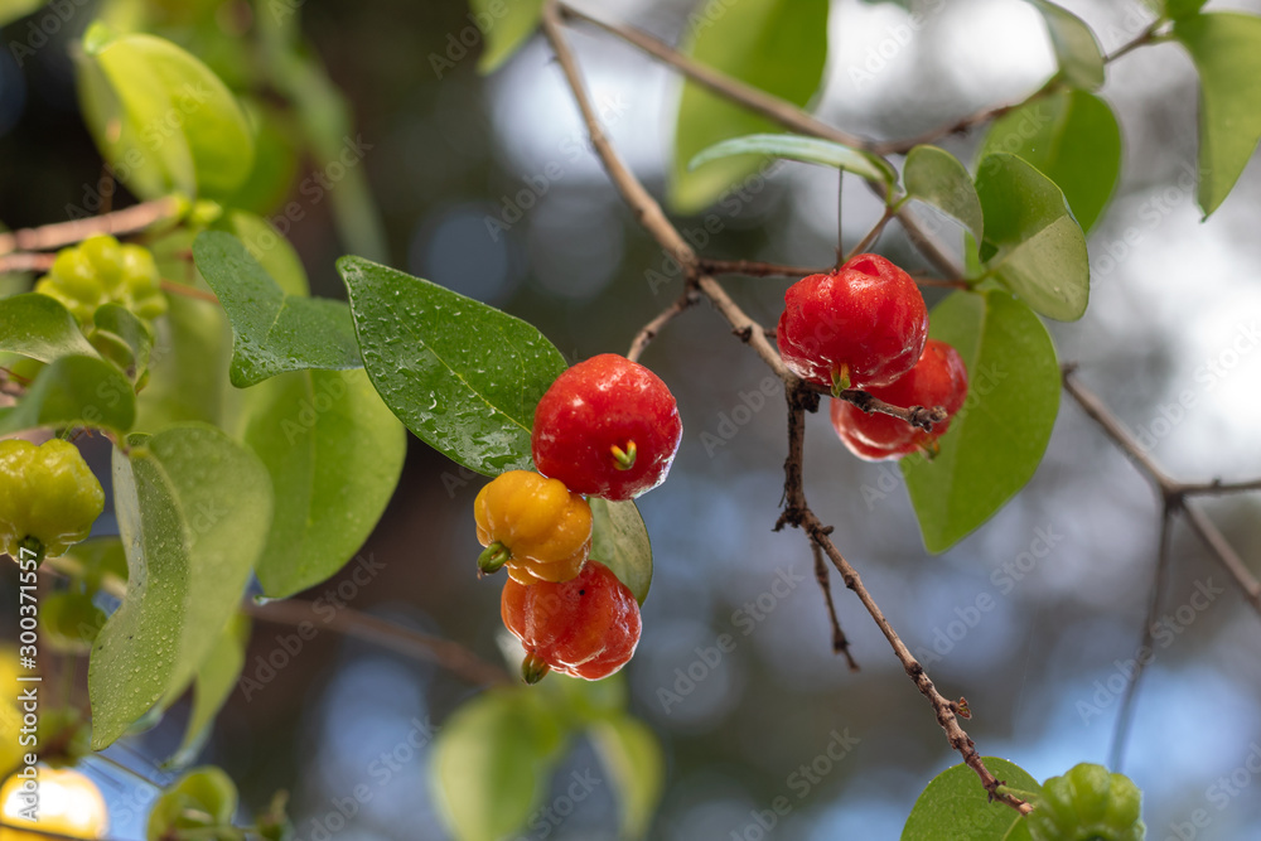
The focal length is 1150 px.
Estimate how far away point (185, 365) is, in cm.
25.5
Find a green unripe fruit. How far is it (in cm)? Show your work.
Pixel: (105, 279)
Edge pixels: (40, 278), (160, 285)
Size in the image = sqrt((160 - 40)**2 + (285 - 278)**2) = 120 px
Physical size ~ 2.2 cm
Depth = focal length * physical size / size in the image = 1150 * 2.2 / 120 = 21.1 cm
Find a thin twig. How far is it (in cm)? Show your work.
Pixel: (855, 583)
Edge pixels: (791, 394), (1025, 813)
Size in the image = sqrt((1025 - 791)**2 + (813 - 394)**2) = 480 px
Physical size ~ 6.6 cm
Depth = focal length * physical size / size in the image = 1150 * 6.6 / 480 = 15.8 cm
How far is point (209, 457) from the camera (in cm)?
18.2
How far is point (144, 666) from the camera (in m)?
0.170
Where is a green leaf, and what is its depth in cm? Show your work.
Pixel: (174, 566)
Edge pixels: (111, 743), (217, 430)
Size in the image = sqrt((217 - 111)**2 + (743 - 430)**2) = 330 px
Physical size ~ 5.2 cm
Depth = focal length * physical size / size in the image = 1150 * 5.2 / 330 = 18.1 cm
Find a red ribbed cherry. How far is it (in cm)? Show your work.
Pixel: (607, 429)
Edge pixels: (531, 439), (679, 419)
Size in the image = sqrt((679 - 531)**2 + (439 - 419)**2) = 149 px
Physical size ~ 2.1 cm
Depth = focal length * physical size / size in the image = 1150 * 2.1 / 149 = 16.2 cm
